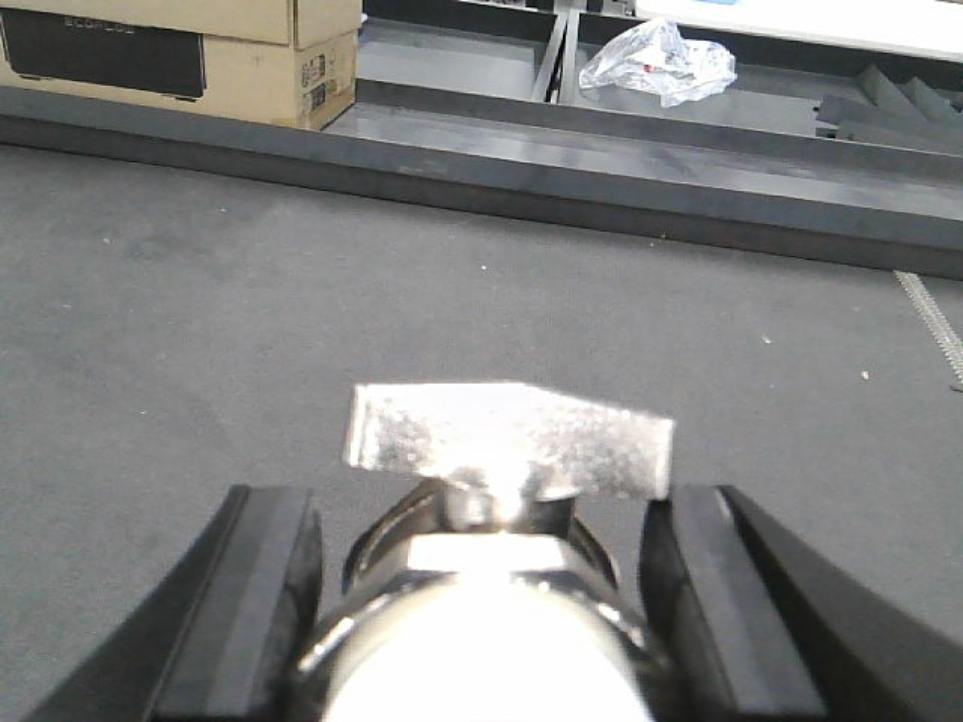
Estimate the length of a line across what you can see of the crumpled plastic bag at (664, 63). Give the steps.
Actual span ≈ 29.9 cm
Opposite edges: (601, 49), (736, 79)
Span in pixels = sqrt((736 - 601)^2 + (79 - 49)^2) = 138 px
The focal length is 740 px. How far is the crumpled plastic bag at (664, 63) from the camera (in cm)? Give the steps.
Distance from the camera = focal length * actual span / span in pixels = 740 * 29.9 / 138 = 160.3 cm
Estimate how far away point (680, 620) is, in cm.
8.9
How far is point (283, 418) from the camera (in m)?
0.631
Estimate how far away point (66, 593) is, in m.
0.488
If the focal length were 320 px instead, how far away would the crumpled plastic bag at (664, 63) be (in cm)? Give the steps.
Distance from the camera = focal length * actual span / span in pixels = 320 * 29.9 / 138 = 69.3 cm
